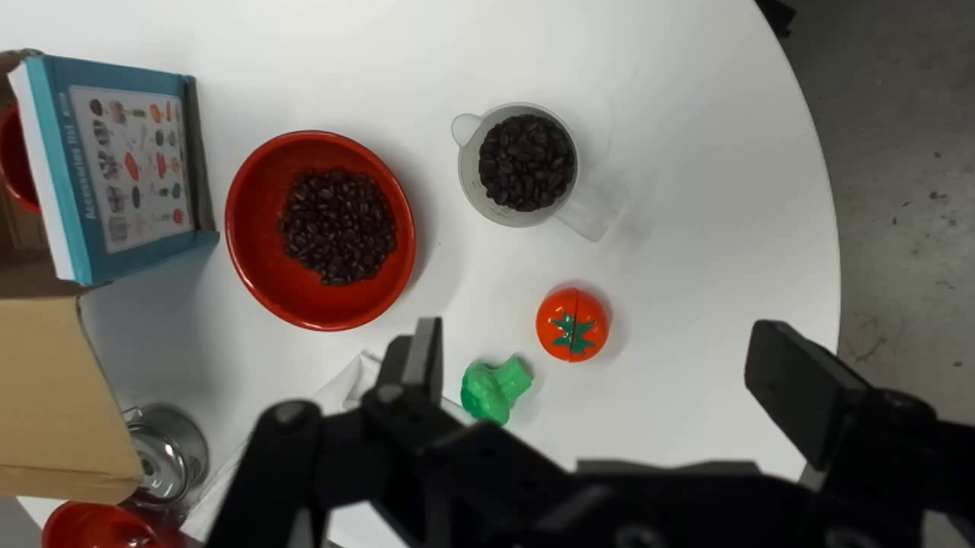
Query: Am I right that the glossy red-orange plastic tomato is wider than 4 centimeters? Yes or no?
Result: yes
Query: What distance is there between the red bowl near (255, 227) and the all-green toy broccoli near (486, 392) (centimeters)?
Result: roughly 24 centimeters
